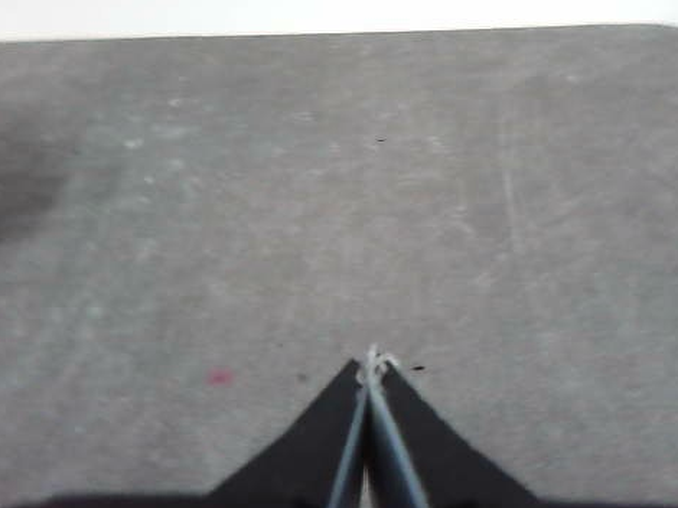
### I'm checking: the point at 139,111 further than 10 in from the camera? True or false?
True.

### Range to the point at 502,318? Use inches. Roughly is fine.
12 in.

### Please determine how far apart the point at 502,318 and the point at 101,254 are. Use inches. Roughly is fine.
9 in.

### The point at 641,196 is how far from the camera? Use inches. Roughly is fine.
16 in.

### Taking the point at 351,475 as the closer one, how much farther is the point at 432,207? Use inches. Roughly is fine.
12 in.

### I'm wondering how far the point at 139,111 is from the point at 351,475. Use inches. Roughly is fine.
20 in.

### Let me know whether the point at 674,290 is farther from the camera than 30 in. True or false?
False.

